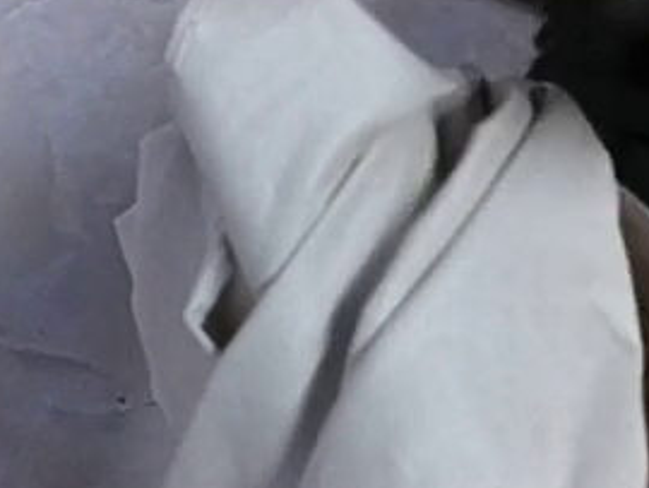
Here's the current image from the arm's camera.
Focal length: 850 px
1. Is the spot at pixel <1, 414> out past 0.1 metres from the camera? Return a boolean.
true
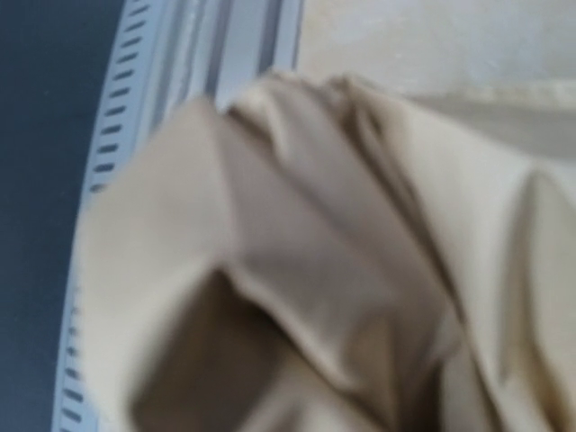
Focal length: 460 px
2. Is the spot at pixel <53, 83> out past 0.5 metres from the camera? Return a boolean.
false
